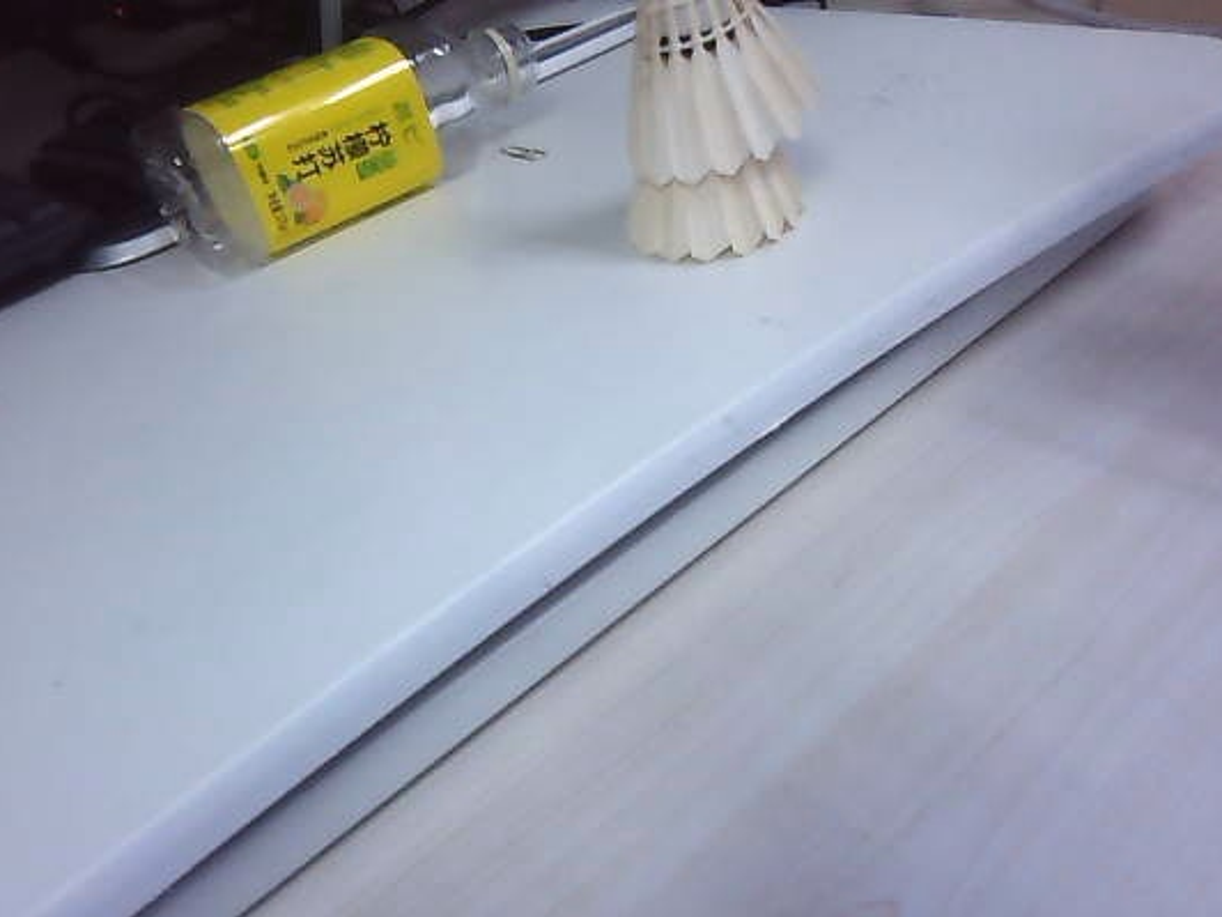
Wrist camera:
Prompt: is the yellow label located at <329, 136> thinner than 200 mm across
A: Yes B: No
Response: A: Yes

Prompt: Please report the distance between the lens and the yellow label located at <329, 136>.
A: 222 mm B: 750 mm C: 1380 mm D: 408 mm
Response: D: 408 mm

